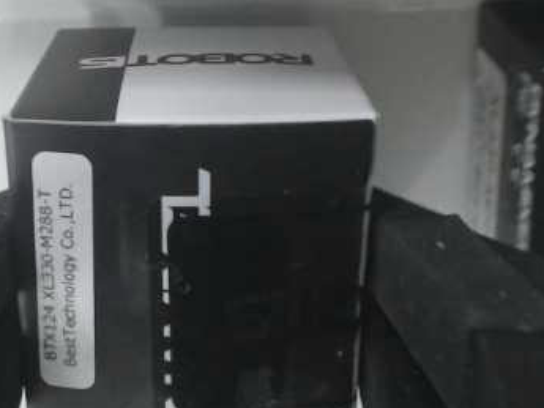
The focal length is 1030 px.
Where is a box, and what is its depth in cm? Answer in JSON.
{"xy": [191, 163], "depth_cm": 12.5}
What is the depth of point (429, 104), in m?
0.185
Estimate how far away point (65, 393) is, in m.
0.138
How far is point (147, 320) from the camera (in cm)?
13.3
